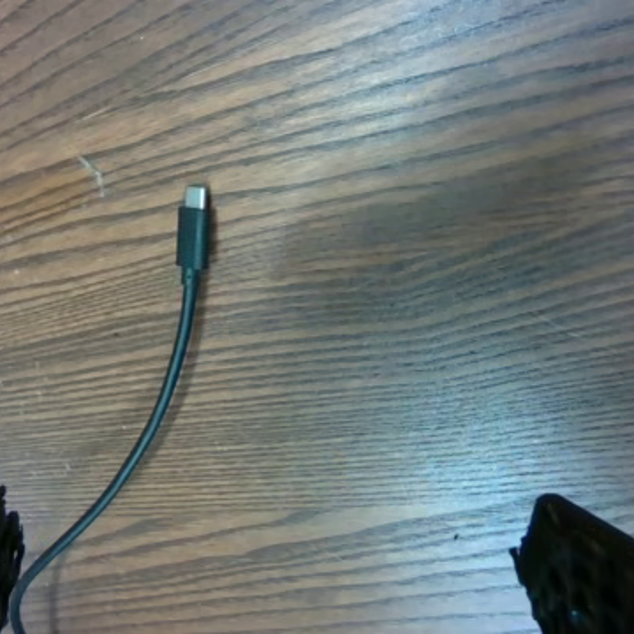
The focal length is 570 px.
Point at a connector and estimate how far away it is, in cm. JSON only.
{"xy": [192, 235], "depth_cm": 18.8}
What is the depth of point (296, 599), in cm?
24.4
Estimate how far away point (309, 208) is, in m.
0.18
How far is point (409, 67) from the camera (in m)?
0.16
